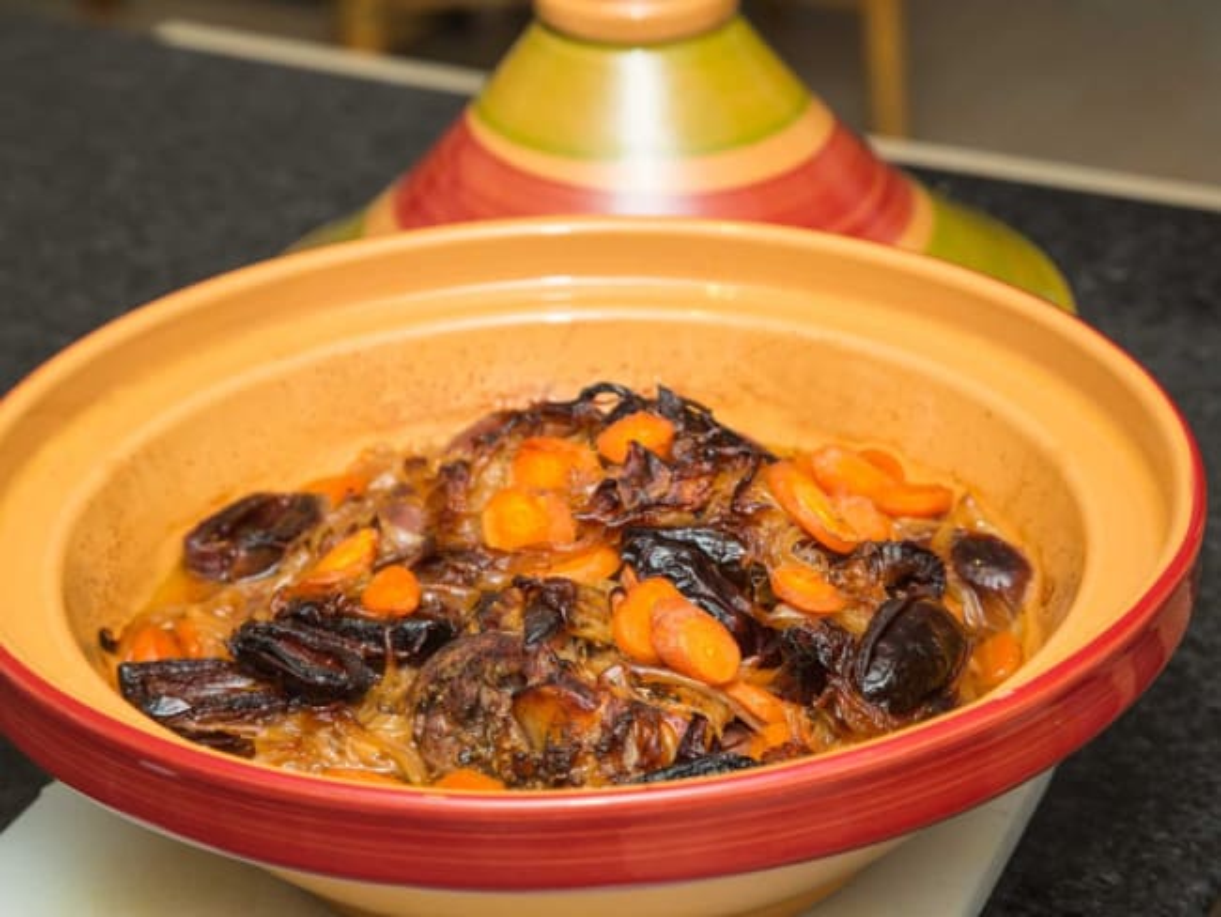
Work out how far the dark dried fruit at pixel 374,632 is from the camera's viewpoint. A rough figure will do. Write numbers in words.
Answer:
sixty-nine centimetres
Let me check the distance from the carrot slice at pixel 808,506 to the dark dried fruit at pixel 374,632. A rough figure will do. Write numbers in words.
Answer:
twelve centimetres
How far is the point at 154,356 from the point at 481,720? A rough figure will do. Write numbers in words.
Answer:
seventeen centimetres
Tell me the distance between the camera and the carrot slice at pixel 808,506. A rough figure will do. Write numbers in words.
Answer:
seventy-two centimetres
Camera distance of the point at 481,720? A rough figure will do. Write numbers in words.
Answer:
sixty-six centimetres
